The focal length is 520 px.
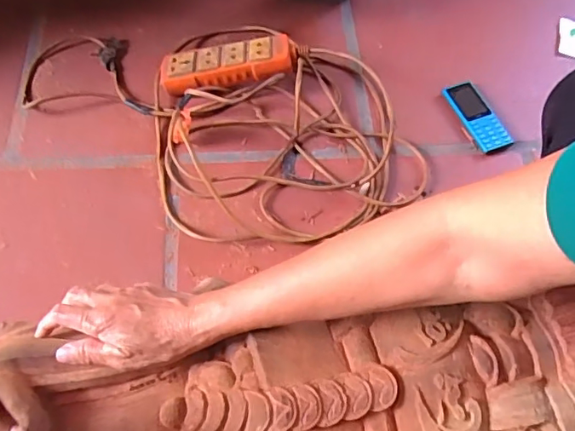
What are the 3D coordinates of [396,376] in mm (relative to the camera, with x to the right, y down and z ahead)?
(87, 128, 410)

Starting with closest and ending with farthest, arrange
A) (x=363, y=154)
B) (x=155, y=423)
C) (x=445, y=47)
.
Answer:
(x=155, y=423)
(x=363, y=154)
(x=445, y=47)

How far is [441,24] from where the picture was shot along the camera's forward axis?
0.91 meters

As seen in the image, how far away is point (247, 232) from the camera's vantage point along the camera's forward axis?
67.8 centimetres

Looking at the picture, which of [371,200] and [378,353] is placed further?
[371,200]

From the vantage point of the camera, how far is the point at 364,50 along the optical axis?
85.3 centimetres

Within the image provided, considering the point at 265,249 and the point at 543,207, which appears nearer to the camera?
the point at 543,207

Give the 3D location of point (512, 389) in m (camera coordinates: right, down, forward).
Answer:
(0.176, 0.136, 0.404)

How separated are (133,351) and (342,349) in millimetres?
174

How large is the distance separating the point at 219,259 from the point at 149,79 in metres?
0.32

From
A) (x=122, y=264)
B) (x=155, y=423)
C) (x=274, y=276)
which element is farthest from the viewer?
(x=122, y=264)

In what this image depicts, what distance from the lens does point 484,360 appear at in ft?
1.35

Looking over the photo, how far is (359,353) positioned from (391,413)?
52 millimetres

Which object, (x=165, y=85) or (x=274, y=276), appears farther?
(x=165, y=85)

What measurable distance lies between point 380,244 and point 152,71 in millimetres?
584

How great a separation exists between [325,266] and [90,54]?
62.4 centimetres

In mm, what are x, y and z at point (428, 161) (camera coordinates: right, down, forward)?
(211, -81, 774)

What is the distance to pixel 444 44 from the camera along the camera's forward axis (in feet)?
2.93

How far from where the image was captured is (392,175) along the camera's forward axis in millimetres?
757

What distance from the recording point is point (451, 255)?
32.9cm

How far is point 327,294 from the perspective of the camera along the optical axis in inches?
14.64

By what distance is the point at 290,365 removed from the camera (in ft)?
1.36

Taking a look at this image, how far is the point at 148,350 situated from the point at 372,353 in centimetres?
18.5
